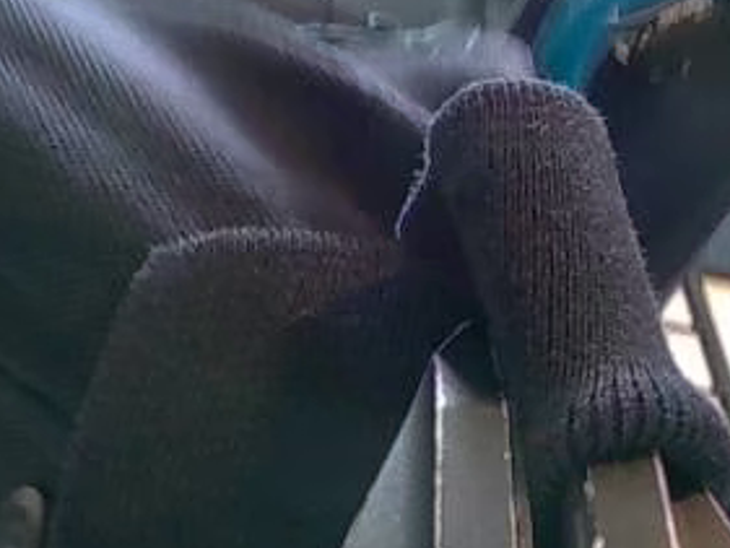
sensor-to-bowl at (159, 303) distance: Not in view
